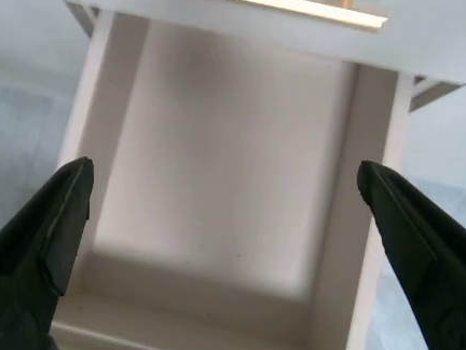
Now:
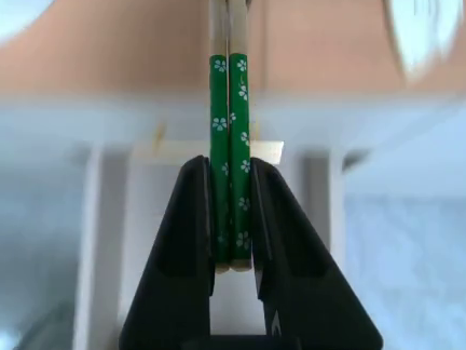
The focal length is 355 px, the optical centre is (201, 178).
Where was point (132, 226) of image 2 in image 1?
[131, 137]
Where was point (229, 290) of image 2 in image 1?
[232, 232]
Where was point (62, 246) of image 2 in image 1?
[41, 165]
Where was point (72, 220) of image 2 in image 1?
[58, 139]
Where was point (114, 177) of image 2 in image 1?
[123, 66]
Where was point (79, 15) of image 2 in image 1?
out of view
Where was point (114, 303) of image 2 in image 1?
[94, 220]
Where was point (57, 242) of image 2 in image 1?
[37, 159]
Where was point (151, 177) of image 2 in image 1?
[164, 85]
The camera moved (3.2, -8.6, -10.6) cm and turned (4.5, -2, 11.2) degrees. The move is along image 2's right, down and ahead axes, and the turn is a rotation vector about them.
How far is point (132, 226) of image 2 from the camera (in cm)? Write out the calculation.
Match in image 1: (131, 137)
Lens distortion: small
Corrected for the turn = (131, 137) rotated by (-4.5, 2, -11.2) degrees = (140, 178)
Disparity in y = 178 − 226 = -48 px
Pixels from centre = 178 − 178 = 0 px
Depth = (focal length × move down − pixels from centre × move ahead) ÷ disparity = (355 × (-8.6) − 0 × (-10.6)) ÷ (-48) = (-3053 − 0) ÷ (-48) = -3053 ÷ (-48) = 63.6 cm
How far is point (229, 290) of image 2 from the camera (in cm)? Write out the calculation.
Match in image 1: (232, 232)
Lens distortion: small
Corrected for the turn = (232, 232) rotated by (-4.5, 2, -11.2) degrees = (258, 253)
Disparity in y = 253 − 290 = -37 px
Pixels from centre = 253 − 178 = 75 px
Depth = (focal length × move down − pixels from centre × move ahead) ÷ disparity = (355 × (-8.6) − 75 × (-10.6)) ÷ (-37) = (-3053 − (-795)) ÷ (-37) = -2258 ÷ (-37) = 61.0 cm
